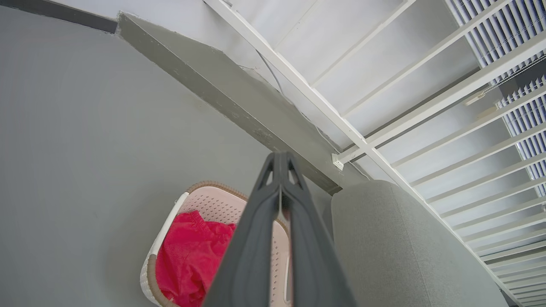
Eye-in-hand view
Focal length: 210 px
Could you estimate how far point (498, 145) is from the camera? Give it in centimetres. 87.6
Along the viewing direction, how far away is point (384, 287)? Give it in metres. 0.477
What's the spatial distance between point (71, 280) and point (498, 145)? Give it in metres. 1.454
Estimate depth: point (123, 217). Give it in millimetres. 422
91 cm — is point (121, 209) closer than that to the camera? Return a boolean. true
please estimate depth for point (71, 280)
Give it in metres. 0.326
